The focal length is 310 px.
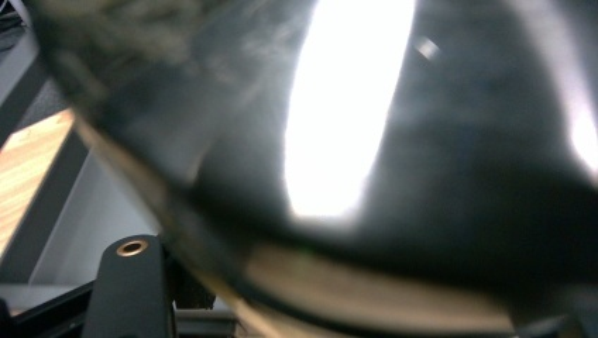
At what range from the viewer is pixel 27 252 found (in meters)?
0.239

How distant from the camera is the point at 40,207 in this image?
0.254 m

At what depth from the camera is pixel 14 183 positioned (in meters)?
0.289

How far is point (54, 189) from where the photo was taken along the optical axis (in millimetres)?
267

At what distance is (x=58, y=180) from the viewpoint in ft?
0.892

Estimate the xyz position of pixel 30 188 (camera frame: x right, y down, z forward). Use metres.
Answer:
(-0.253, 0.018, 0.286)

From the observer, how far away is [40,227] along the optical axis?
251 mm

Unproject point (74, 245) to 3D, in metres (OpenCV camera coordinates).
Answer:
(-0.187, 0.063, 0.252)

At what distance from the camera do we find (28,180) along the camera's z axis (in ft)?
0.957

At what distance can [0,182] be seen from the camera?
0.290 m

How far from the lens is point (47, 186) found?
0.262m
